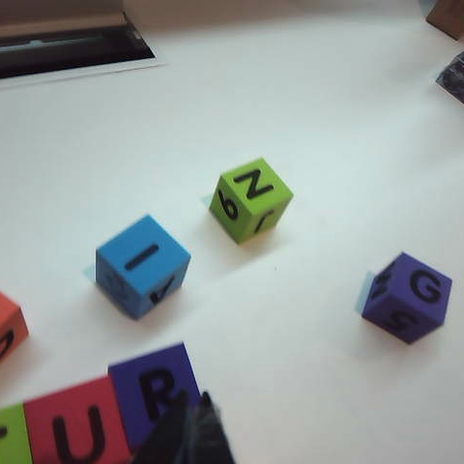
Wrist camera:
- Which way should a wrist camera swing, left or right, to re-center its view from the blue block near 142,265 to the lime green block near 251,197?
a: right
b: left
- a: right
- If I tell you to grab whichever is farther right in the image, which do you take, the lime green block near 251,197 or the purple block near 406,304?
a: the lime green block
b: the purple block
- b: the purple block
- For a narrow frame that holds only half the photo, left or right, which half should go in so the blue block near 142,265 is included?
a: right
b: left
- b: left
